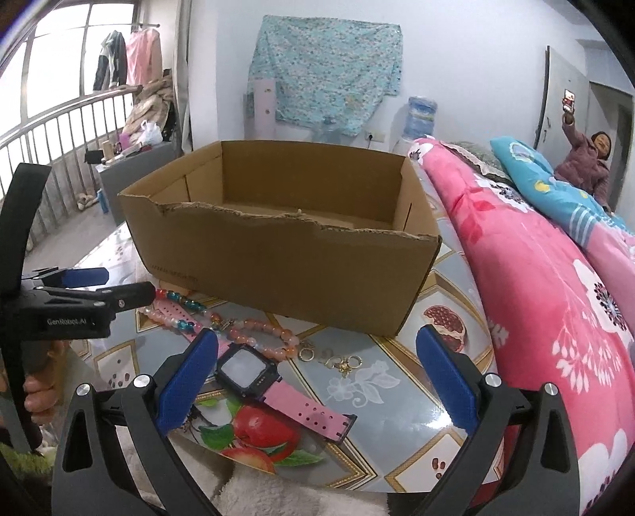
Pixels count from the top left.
(1) Would you say the pink watch @ column 254, row 371 is behind the spot at pixel column 426, row 309, depth-wise, from the camera's view?
Solution: No.
(2) Looking at this photo, what's the depth of the spot at pixel column 253, row 393?
Solution: 15.2 cm.
(3) From where the camera sits, does the spot at pixel column 406, row 461 lie nearer than the spot at pixel column 303, row 363?
Solution: Yes.
(4) What's the z-distance of the spot at pixel column 260, row 371 from the camera?
Solution: 16.7 cm.
(5) farther from camera: the spot at pixel column 241, row 438 than the spot at pixel column 470, row 190?
Solution: No.
(6) How far apart, point to point, are the pink watch @ column 254, row 371 and the spot at pixel column 241, row 438?
Solution: 5.4 cm.
